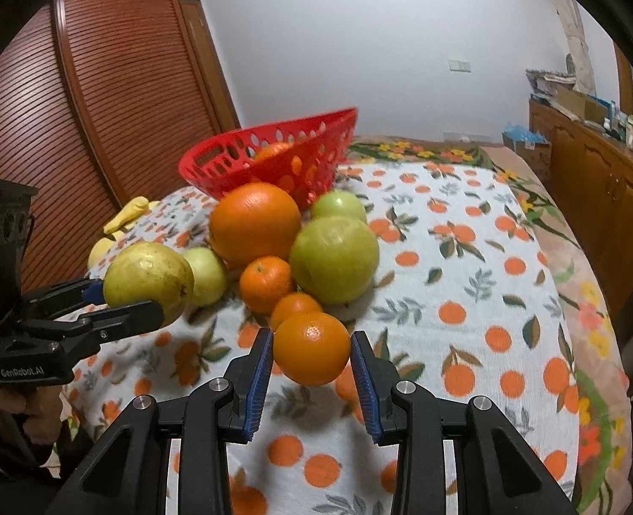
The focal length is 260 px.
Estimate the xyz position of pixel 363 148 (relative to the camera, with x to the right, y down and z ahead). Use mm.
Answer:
(238, -553, 1236)

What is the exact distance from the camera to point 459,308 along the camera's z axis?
16.6cm

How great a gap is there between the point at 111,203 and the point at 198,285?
947mm

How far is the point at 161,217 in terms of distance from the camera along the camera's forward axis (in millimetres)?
451

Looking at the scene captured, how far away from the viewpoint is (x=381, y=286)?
0.201 meters

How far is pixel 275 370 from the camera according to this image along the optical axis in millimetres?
163

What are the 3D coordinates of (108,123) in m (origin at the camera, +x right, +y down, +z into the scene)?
(-0.790, -0.531, 0.663)

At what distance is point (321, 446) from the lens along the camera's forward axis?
11.8 cm

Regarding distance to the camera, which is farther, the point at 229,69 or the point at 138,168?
the point at 229,69

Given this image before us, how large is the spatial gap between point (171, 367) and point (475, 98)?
7.546 feet

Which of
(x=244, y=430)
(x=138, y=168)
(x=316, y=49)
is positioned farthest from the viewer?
(x=316, y=49)

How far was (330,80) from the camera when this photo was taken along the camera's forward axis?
1773 millimetres

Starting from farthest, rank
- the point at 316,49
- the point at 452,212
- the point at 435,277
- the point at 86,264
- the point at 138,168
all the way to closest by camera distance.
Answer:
the point at 316,49, the point at 138,168, the point at 86,264, the point at 452,212, the point at 435,277

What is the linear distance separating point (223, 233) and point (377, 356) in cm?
14.8

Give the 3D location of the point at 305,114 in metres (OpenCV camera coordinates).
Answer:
(-0.087, -1.256, 2.045)

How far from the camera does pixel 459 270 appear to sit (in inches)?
7.61

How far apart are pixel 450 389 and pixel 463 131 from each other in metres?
2.229

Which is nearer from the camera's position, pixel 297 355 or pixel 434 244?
pixel 297 355

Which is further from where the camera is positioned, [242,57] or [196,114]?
[242,57]

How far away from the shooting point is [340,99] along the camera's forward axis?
6.137 ft

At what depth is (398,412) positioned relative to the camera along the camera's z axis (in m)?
0.068

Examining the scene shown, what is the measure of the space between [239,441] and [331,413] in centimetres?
8.6

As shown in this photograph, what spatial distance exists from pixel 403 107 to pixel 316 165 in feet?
6.533
